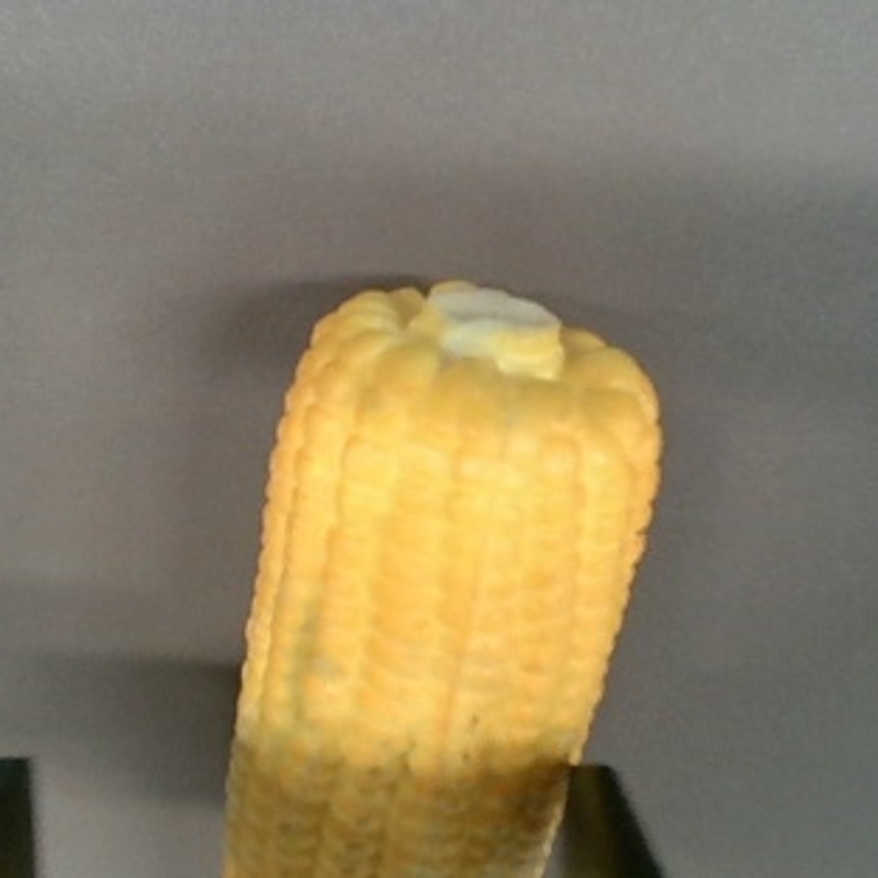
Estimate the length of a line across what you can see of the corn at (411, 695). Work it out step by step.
Actual size ≈ 4.7 cm
Edges: (247, 660), (588, 734)
Apparent size = sqrt((588 - 247)^2 + (734 - 660)^2) = 349 px
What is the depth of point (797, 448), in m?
0.174
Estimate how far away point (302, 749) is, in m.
0.142
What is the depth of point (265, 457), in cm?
17.5
